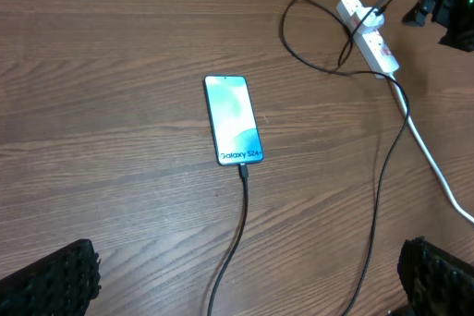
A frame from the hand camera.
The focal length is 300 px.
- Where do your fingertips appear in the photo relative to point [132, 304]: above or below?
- above
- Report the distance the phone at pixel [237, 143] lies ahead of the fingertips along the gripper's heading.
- around 36.2 centimeters
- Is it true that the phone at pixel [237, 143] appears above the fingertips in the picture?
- yes
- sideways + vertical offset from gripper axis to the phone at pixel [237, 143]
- 0.9 centimeters to the left, 12.8 centimeters down
